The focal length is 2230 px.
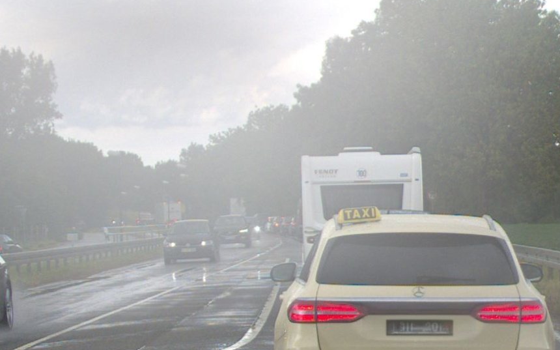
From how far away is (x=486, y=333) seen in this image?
1371 cm

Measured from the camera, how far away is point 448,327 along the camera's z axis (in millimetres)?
13752

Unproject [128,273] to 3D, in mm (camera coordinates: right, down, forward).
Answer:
(-5322, 3442, 78817)

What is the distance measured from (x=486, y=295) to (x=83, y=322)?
1633cm

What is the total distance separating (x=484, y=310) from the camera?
1375cm

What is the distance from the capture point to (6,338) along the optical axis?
90.8 ft

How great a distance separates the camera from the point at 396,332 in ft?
45.0

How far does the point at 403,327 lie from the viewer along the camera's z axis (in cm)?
1377

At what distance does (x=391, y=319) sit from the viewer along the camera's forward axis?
1368cm

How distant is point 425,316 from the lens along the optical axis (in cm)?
1382

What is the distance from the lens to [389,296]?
13.7 m

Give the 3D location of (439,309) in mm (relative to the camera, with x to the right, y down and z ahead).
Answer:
(984, 828, 13766)

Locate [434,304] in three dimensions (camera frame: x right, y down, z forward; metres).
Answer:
(0.95, 0.79, 13.66)
